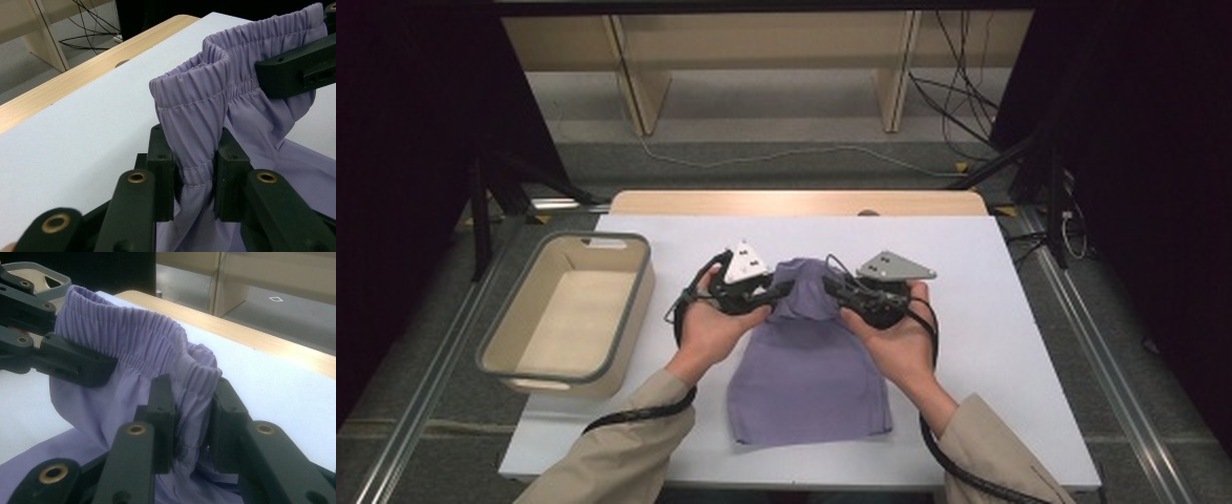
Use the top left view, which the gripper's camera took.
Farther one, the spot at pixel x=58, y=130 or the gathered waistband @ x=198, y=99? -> spot at pixel x=58, y=130
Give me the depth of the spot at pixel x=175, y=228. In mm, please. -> 92
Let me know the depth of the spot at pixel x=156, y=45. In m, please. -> 0.425
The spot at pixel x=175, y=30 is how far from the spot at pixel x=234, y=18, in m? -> 0.128
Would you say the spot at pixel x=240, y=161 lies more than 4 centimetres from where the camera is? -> yes
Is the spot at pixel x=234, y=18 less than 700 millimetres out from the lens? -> yes
